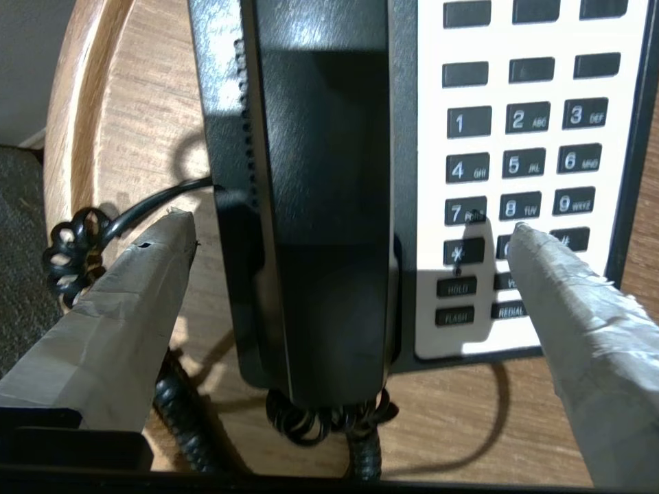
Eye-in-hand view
(1) What's the camera depth reading for the spot at pixel (314, 233)?
Solution: 12.2 centimeters
(2) Let me know how far beyond the spot at pixel (47, 350) the spot at pixel (133, 123) sits along the viewing direction.
Solution: 9.1 centimeters
(3) Measure how far the spot at pixel (47, 350) and the spot at pixel (240, 127) are from each other.
Solution: 8.7 centimeters
